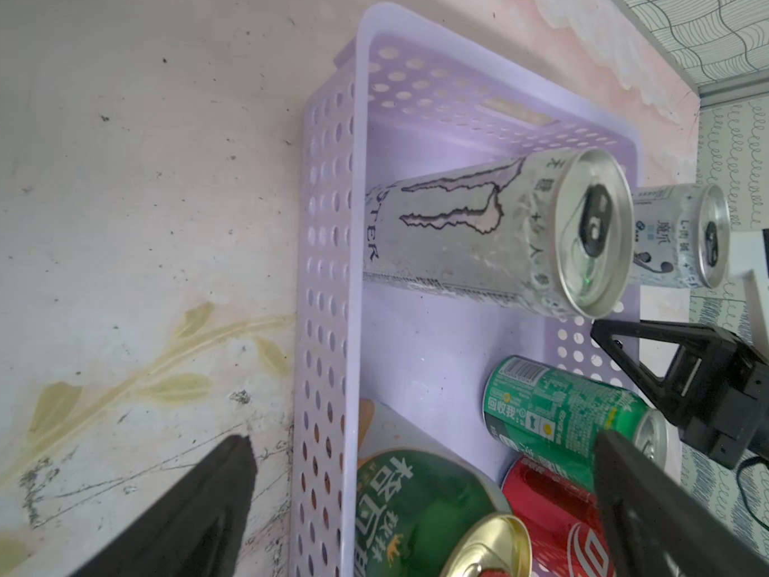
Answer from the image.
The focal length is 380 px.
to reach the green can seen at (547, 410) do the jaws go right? yes
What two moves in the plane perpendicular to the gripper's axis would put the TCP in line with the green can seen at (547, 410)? right: 8.4 cm / down: 12.2 cm
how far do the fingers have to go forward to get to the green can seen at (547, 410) 11.7 cm
